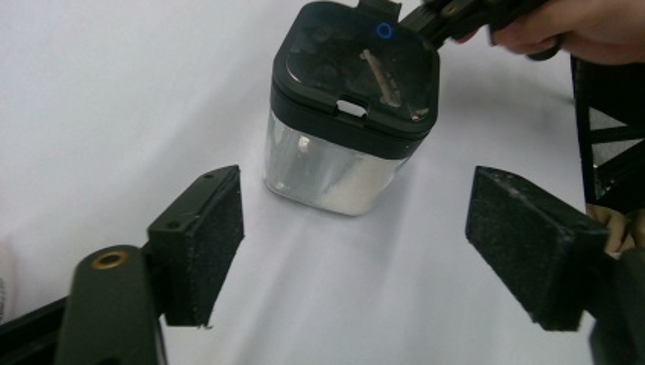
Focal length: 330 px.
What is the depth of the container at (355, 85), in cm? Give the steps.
Actual span ≈ 7.0 cm
Edge pixels: (271, 100), (435, 116)
Span in the image = sqrt((435 - 271)^2 + (116 - 100)^2) = 165 px
Depth = focal length * actual span / span in the image = 330 * 7.0 / 165 = 14.0 cm
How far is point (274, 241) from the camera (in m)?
0.19
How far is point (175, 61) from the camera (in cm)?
23.9
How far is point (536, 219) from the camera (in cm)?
7.6
